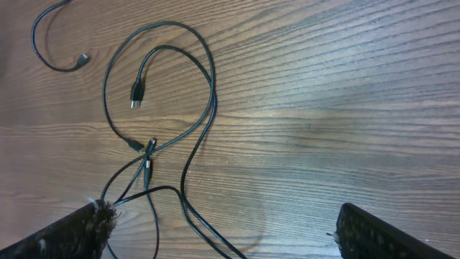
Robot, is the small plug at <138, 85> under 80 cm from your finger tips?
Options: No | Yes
Yes

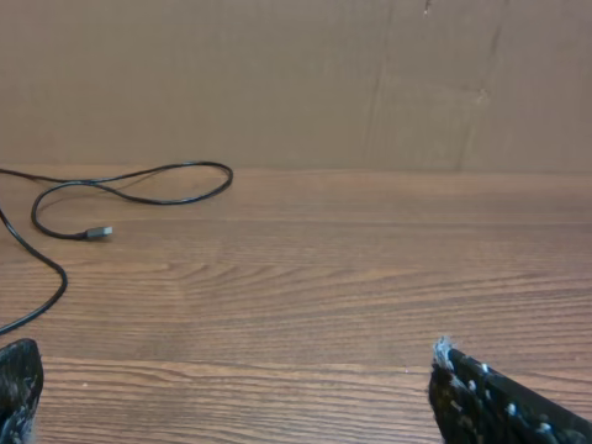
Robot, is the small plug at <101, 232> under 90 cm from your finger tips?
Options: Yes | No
Yes

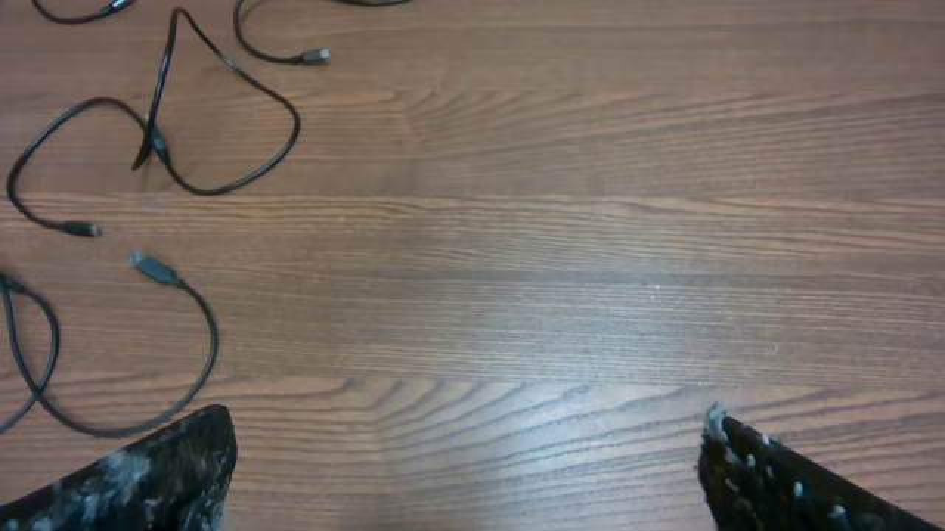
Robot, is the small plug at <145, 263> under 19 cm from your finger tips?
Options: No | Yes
No

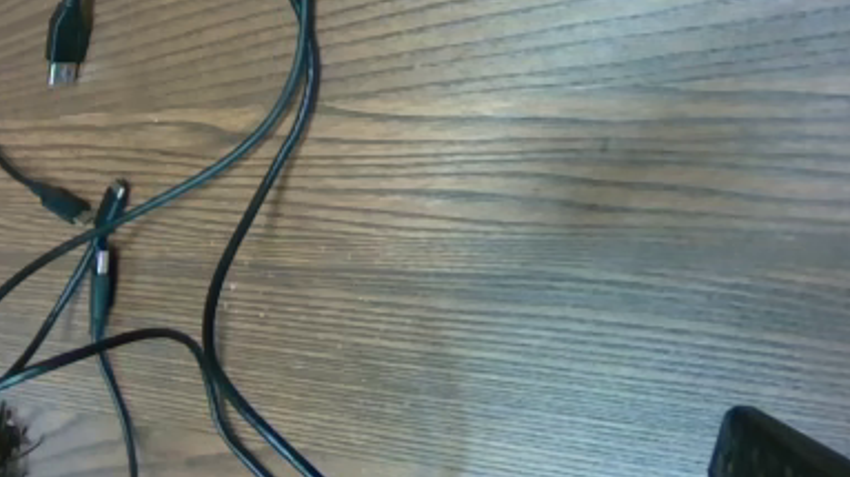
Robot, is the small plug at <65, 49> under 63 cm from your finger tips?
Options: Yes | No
Yes

